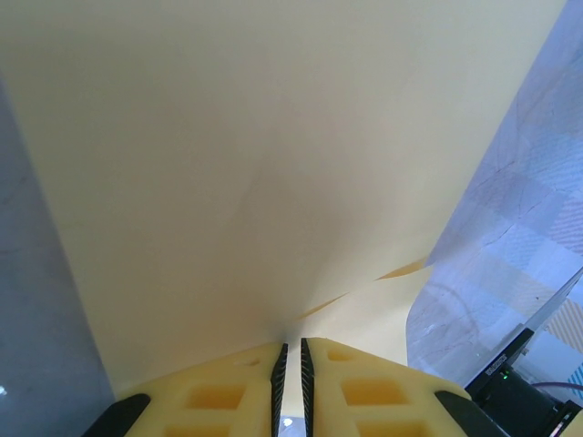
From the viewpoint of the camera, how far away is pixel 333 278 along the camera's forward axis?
89 millimetres

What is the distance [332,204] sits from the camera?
0.073 meters

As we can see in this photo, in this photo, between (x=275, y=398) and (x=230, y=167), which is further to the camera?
(x=275, y=398)

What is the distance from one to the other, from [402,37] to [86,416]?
86 mm

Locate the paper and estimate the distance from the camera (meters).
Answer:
(256, 164), 0.056 meters

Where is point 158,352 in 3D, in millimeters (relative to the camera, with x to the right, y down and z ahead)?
(-23, 24, 64)

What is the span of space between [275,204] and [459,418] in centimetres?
4.5

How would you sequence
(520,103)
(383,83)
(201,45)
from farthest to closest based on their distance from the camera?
(520,103) → (383,83) → (201,45)

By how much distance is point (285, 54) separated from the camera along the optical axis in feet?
0.163

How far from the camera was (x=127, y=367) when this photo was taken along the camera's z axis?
0.062 metres

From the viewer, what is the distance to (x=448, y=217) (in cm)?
11.6

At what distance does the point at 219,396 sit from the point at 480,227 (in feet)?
0.394

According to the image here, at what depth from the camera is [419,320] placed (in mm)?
157

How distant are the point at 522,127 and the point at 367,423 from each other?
11.0cm

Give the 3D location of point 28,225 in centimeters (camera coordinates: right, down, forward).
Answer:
(-3.0, 0.1, 4.1)

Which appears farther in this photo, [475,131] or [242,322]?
[475,131]

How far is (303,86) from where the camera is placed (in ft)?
0.178

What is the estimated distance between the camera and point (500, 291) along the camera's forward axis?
236mm
